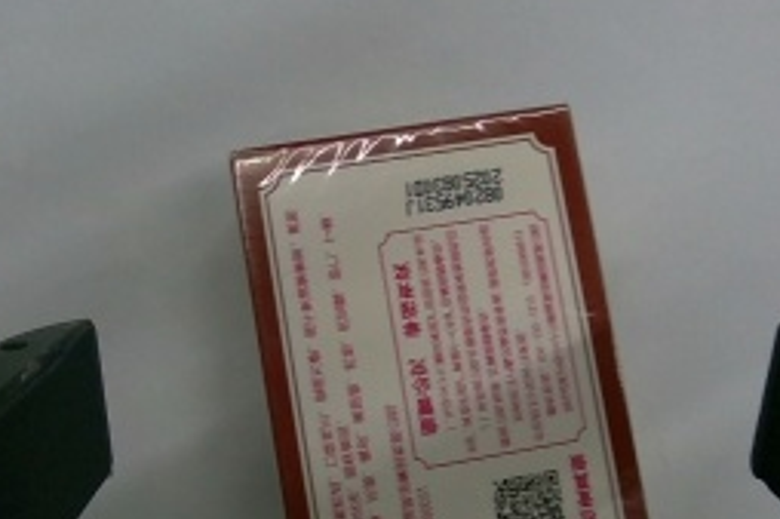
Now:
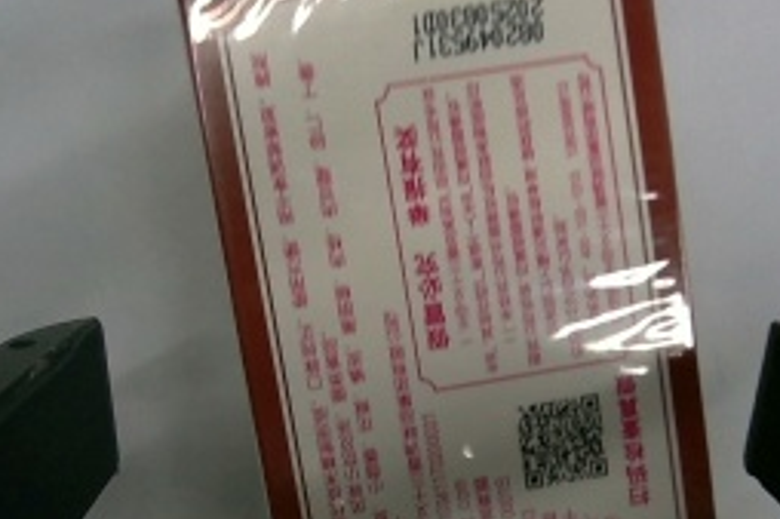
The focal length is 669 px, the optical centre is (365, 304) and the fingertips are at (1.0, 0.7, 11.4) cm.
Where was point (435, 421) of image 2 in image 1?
[428, 493]
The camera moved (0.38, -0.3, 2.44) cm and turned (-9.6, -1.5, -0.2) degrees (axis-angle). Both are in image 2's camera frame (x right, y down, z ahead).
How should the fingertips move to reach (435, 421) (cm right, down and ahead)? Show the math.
Match in image 1: (428, 493)
Lens distortion: small
With the camera's turn undone = (428, 493) rotated by (9.6, 1.5, 0.2) degrees = (443, 377)
Parallax in y = 377 - 421 = -44 px
Pixels from centre = 377 - 304 = 73 px
Depth = (focal length · move down - pixels from centre · move ahead) / parallax = (669 · (-0.3) - 73 · 2.44) / (-44) = (-200.7 - 178.12) / (-44) = -378.82 / (-44) = 8.6 cm
Right of the camera = (x - centre x) · depth / focal length = (435 - 365) · 8.6 / 669 = 0.9 cm
Down from the camera = (y - centre y) · depth / focal length = (421 - 304) · 8.6 / 669 = 1.5 cm
Offset = (right, down, depth) - fingertips = (0.9, 1.5, 8.6) - (1.0, 0.7, 11.4) = (-0.1, 0.8, -2.8) cm
Between the fingers? maybe
